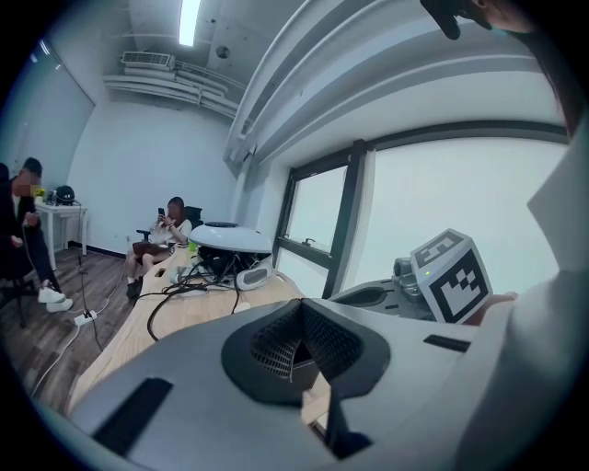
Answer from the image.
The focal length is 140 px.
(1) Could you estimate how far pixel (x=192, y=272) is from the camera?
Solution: around 22.0 inches
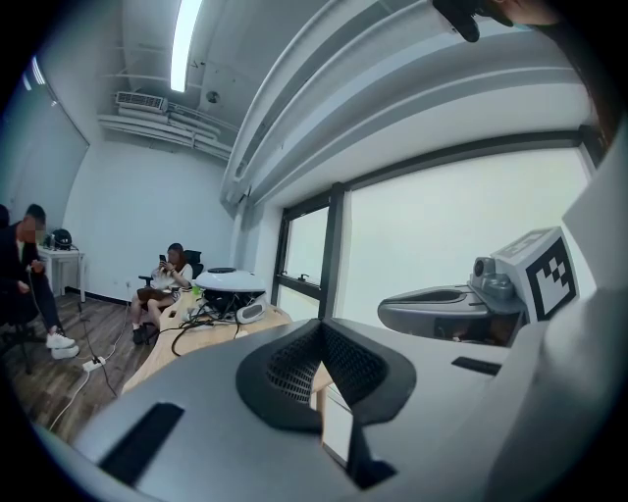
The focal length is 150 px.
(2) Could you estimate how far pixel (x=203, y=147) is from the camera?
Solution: around 67.9 inches
